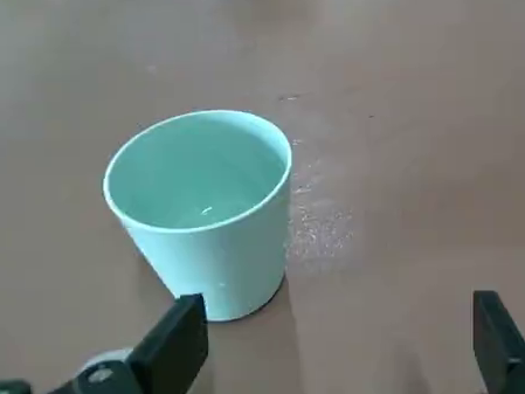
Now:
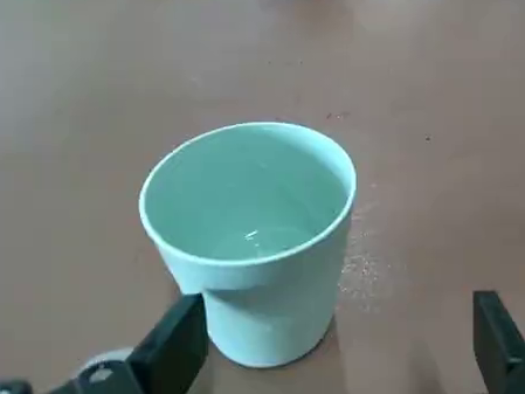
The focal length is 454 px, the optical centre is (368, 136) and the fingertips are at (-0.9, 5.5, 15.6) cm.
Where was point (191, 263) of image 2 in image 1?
[149, 231]
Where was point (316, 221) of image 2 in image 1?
[259, 193]
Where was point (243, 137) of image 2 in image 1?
[194, 125]
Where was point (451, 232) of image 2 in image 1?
[393, 199]
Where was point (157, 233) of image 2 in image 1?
[119, 208]
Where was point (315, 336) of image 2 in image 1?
[265, 293]
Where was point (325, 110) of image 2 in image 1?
[277, 93]
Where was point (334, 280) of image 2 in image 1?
[279, 243]
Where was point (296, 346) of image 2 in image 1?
[248, 302]
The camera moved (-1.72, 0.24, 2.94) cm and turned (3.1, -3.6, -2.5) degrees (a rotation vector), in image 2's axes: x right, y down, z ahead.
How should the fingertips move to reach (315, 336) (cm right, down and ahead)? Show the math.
Match in image 1: (265, 293)
Lens distortion: small
Corrected for the turn = (265, 293) rotated by (-3.1, 3.6, 2.5) degrees = (286, 315)
Disparity in x = 286 − 315 = -29 px
Pixels from centre = 286 − 368 = -82 px
Depth = (focal length × move right − pixels from centre × move ahead) / disparity = (454 × (-1.72) − (-82) × 2.94) / (-29) = (-780.88 − (-241.08)) / (-29) = -539.8 / (-29) = 18.6 cm
Right of the camera = (x − centre x) × depth / focal length = (315 − 368) × 18.6 / 454 = -2.2 cm
Down from the camera = (y − centre y) × depth / focal length = (336 − 136) × 18.6 / 454 = 8.2 cm
Offset = (right, down, depth) − fingertips = (-2.2, 8.2, 18.6) − (-0.9, 5.5, 15.6) = (-1.3, 2.7, 3.0) cm
Is that point where the fingertips would close? no
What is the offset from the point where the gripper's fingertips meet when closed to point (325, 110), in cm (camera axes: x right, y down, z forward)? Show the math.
Match in image 1: (277, 93)
Lens distortion: small
Corrected for the turn = (277, 93) rotated by (-3.1, 3.6, 2.5) degrees = (308, 115)
Disparity in x = 308 − 325 = -17 px
Pixels from centre = 308 − 368 = -60 px
Depth = (focal length × move right − pixels from centre × move ahead) / disparity = (454 × (-1.72) − (-60) × 2.94) / (-17) = (-780.88 − (-176.4)) / (-17) = -604.48 / (-17) = 35.6 cm
Right of the camera = (x − centre x) × depth / focal length = (325 − 368) × 35.6 / 454 = -3.4 cm
Down from the camera = (y − centre y) × depth / focal length = (110 − 136) × 35.6 / 454 = -2.0 cm
Offset = (right, down, depth) − fingertips = (-3.4, -2.0, 35.6) − (-0.9, 5.5, 15.6) = (-2.5, -7.5, 20.0) cm
Is that point where the fingertips would close? no
